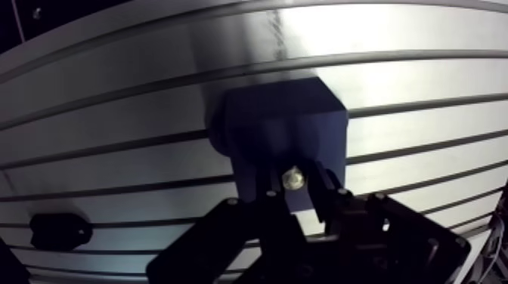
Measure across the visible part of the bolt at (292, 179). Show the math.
Physical size: about 1.4 cm
Edges: (287, 171), (299, 188)
Size in pixels = sqrt((299 - 287)^2 + (188 - 171)^2) = 21 px
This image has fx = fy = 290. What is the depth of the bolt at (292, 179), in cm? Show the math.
Distance from the camera = focal length * physical size / size in pixels = 290 * 1.4 / 21 = 19.3 cm
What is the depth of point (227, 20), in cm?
20.3
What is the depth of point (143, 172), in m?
0.271
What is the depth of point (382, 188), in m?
0.284
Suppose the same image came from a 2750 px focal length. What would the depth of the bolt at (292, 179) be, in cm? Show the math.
Distance from the camera = focal length * physical size / size in pixels = 2750 * 1.4 / 21 = 183.3 cm
